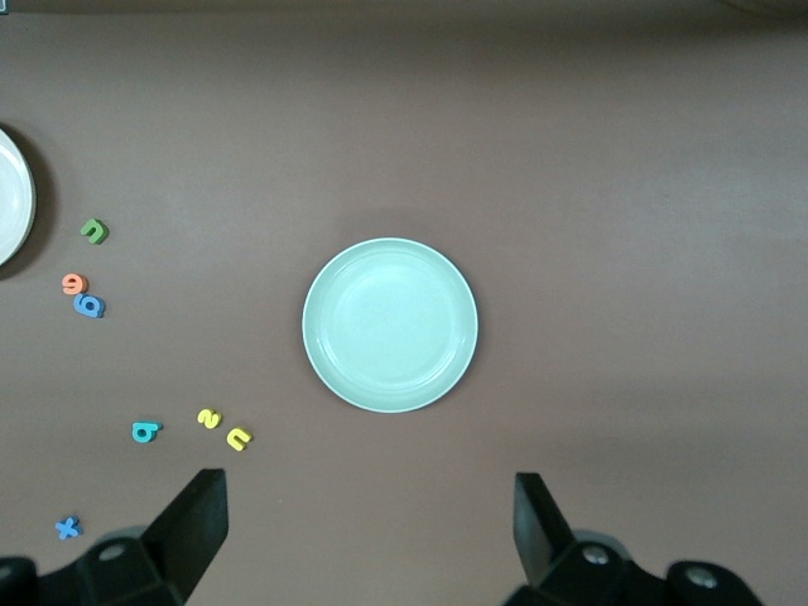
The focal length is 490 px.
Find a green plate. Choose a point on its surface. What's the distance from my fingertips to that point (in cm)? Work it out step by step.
Where the fingertips would meet: at (374, 482), depth: about 16.4 cm
Green plate: at (390, 325), depth: about 57.4 cm
Ahead = object depth - fingertip depth = 57.4 - 16.4 = 41.0 cm
Right of the fingertips: about -0.8 cm
Down from the fingertips: about -3.6 cm
Distance = sqrt(ahead^2 + right^2 + down^2) = sqrt(41.0^2 + (-0.8)^2 + (-3.6)^2) = 41.2 cm
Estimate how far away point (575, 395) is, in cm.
57.2
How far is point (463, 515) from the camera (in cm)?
58.7
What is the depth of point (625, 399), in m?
0.570
